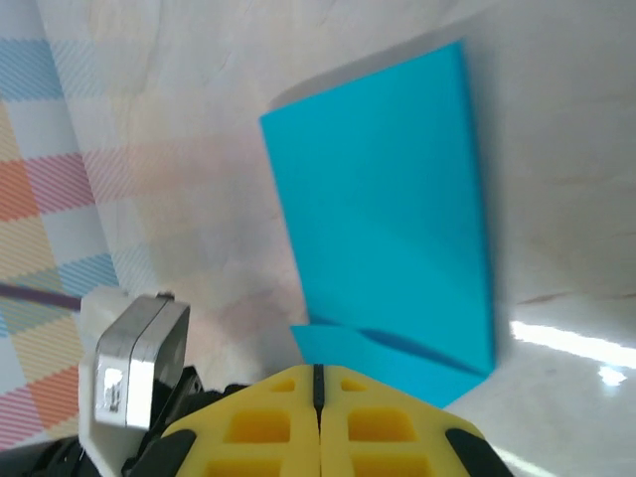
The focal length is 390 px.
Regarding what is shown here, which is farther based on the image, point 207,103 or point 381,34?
point 207,103

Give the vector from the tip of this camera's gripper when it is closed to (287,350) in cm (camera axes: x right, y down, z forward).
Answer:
(-1.6, 2.8, 13.2)

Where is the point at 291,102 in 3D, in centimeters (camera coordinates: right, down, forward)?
(-0.9, -5.6, 16.0)

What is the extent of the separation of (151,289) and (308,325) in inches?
12.95

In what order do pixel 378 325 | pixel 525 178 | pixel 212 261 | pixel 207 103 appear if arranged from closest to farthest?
1. pixel 525 178
2. pixel 378 325
3. pixel 207 103
4. pixel 212 261

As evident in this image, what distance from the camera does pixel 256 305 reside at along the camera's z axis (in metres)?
0.240

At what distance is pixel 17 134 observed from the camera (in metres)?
0.591

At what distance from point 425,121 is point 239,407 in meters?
0.088

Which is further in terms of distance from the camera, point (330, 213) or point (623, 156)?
point (330, 213)

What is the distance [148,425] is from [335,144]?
0.136m

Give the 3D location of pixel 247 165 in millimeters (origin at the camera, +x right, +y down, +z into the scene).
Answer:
(-34, -39, 203)

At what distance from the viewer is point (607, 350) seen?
9.2cm

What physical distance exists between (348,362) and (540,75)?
13.2 cm

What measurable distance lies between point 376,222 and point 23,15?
72.5cm

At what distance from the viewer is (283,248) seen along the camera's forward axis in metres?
0.197

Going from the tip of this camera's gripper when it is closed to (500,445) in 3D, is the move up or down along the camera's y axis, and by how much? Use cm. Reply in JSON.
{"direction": "down", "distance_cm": 3.1}

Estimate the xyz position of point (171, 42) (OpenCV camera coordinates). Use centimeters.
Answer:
(-8.7, -12.1, 23.6)

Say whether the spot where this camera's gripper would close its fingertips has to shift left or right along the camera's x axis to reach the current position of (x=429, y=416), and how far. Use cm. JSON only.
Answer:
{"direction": "right", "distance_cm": 1.8}

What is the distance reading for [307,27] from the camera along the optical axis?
0.142m

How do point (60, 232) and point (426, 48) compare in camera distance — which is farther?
point (60, 232)

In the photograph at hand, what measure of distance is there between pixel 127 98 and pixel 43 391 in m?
0.555

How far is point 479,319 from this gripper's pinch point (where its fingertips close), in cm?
5.4

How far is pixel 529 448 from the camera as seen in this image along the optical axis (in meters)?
0.116

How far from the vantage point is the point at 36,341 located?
625mm

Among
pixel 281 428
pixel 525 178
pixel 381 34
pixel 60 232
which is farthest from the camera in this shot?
pixel 60 232

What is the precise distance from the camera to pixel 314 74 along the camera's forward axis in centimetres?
14.6

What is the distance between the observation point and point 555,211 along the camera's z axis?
0.093 metres
